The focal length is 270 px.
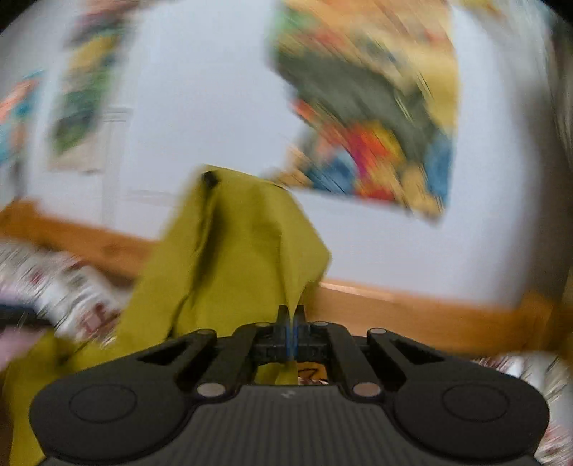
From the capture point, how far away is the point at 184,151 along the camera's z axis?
34.7cm

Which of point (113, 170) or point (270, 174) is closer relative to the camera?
point (270, 174)

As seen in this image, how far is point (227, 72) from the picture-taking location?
1.018 feet

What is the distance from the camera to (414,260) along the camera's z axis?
31.4 centimetres

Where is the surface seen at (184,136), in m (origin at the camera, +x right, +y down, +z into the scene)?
(-0.155, -0.165, 0.343)

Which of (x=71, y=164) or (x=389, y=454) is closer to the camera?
(x=389, y=454)

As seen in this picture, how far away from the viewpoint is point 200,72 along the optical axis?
31.7 centimetres

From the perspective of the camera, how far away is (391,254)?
0.319m

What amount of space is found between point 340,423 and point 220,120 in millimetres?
369

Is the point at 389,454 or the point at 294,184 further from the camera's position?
the point at 294,184

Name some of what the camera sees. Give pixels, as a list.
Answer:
- hood (233, 251)

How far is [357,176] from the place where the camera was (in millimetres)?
308

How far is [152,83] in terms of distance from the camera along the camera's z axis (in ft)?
1.098

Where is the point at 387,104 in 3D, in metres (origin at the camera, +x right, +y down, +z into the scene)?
(0.121, -0.178, 0.279)

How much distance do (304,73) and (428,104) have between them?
0.164 metres

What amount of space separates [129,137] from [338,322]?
0.428 m

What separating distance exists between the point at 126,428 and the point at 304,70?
37.2cm

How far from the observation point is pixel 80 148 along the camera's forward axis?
0.388 metres
